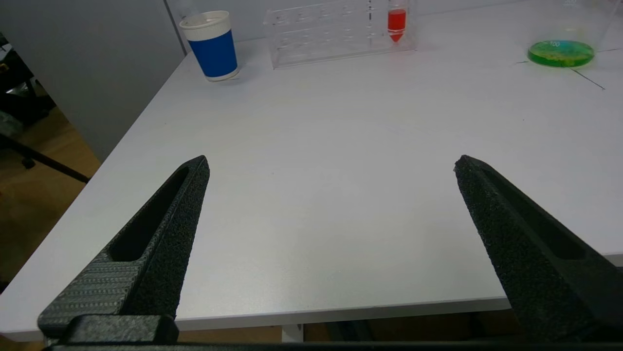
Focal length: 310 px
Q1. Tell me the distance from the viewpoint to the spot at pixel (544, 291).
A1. It's 7.2 cm away.

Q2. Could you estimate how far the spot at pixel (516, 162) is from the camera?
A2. I'd estimate 29.0 cm.

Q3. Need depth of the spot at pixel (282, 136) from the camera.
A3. It's about 37.7 cm away.

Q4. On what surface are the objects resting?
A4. A white tabletop.

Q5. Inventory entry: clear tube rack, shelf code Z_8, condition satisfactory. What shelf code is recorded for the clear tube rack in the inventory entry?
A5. Z_8

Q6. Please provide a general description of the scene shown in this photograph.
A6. The photograph shows a white tabletop viewed from between two black gripper fingers. Along the far side stand a white and blue cup, a clear rack holding a tube with red contents, and a clear container with green liquid. Part of a brown floor is visible at the left, beside a grey panel.

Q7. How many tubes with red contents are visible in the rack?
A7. One.

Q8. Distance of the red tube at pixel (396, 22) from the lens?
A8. It's about 49.5 cm away.

